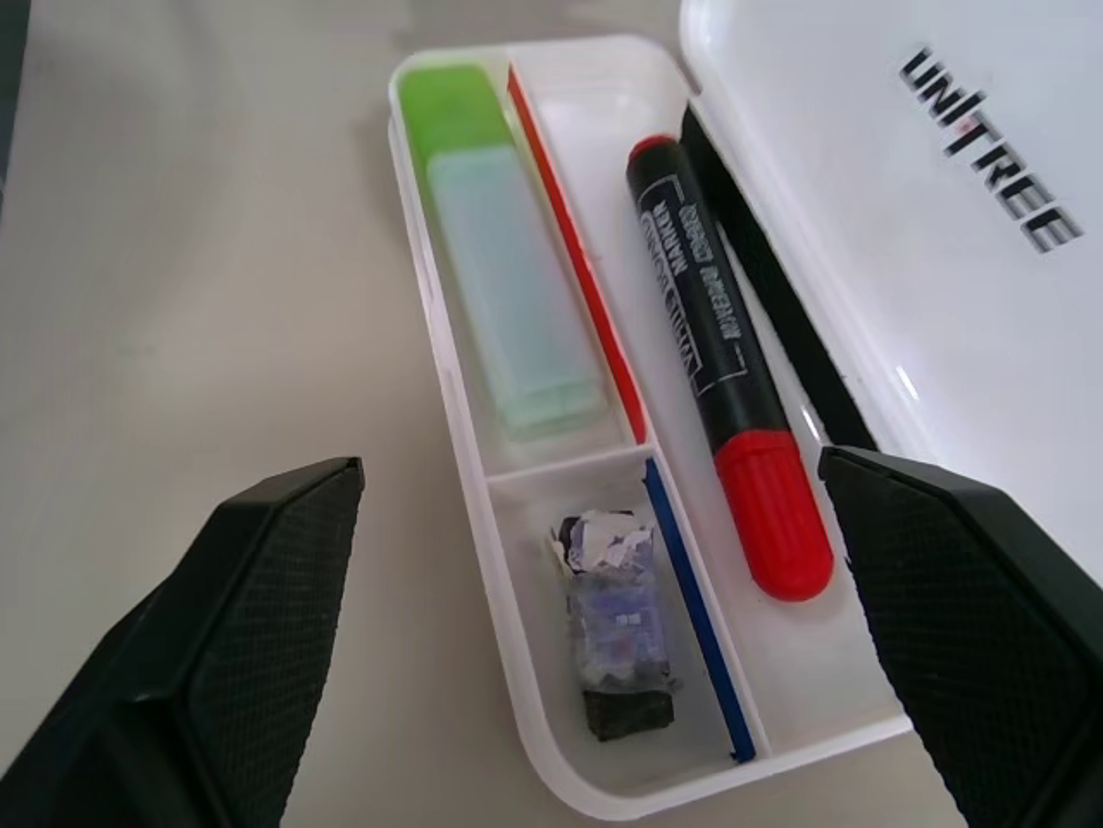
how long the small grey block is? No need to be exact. I make the small grey block about 39 millimeters.
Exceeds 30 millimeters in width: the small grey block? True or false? false
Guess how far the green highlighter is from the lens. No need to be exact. It's roughly 159 millimeters from the lens.
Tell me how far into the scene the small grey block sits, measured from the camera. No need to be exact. Maybe 120 millimeters.
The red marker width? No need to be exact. Somewhere near 17 millimeters.
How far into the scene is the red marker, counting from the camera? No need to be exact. It's about 147 millimeters away.
